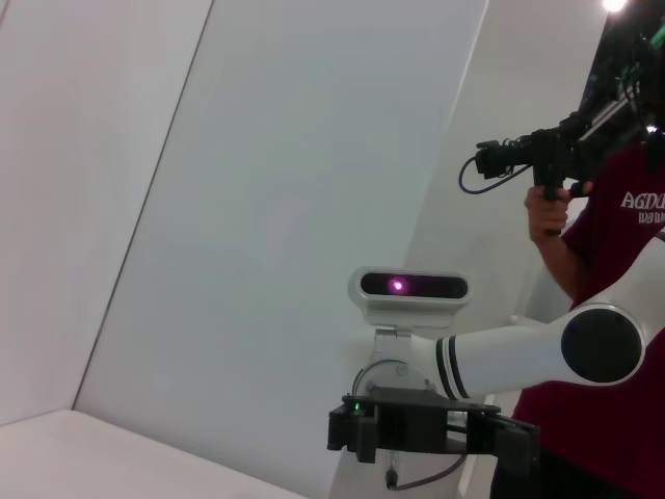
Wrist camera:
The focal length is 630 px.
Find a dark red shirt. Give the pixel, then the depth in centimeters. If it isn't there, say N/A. (599, 430), 105.2 centimeters
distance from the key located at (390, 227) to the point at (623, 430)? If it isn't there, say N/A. N/A
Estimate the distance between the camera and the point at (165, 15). 83.3 centimeters.
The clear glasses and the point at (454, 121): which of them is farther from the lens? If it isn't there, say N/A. N/A
